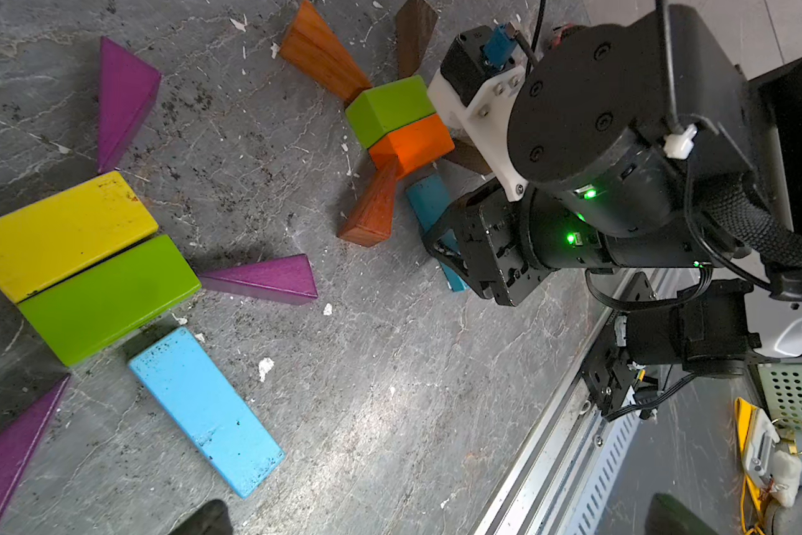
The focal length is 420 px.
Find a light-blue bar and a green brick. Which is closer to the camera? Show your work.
Light-blue bar: at (207, 411), depth ≈ 21.1 cm
Green brick: at (107, 297), depth ≈ 18.1 cm
Depths: 18.1 < 21.1
Answer: green brick
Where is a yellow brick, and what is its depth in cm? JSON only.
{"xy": [56, 234], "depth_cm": 17.4}
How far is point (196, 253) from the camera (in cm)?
23.2
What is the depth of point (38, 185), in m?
0.194
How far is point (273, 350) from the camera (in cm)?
24.9
